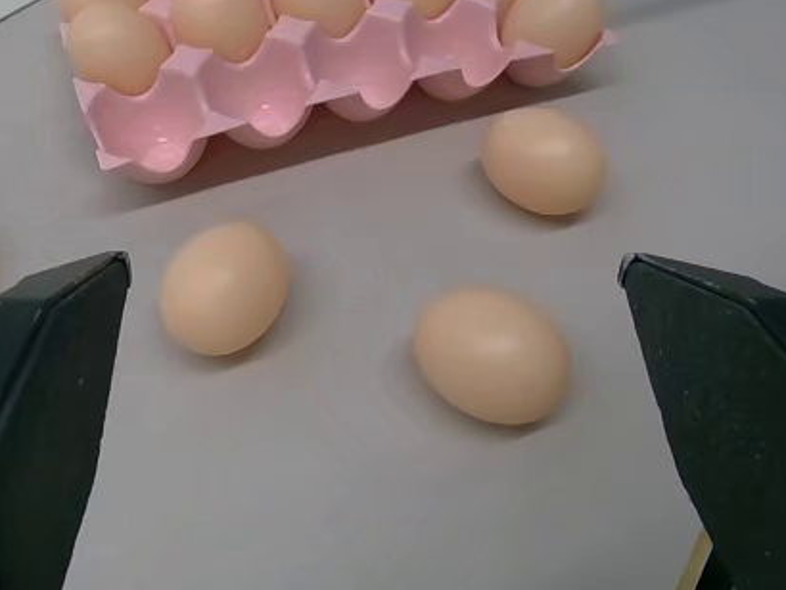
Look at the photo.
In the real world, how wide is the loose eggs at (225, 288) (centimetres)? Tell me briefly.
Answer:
4.6 centimeters
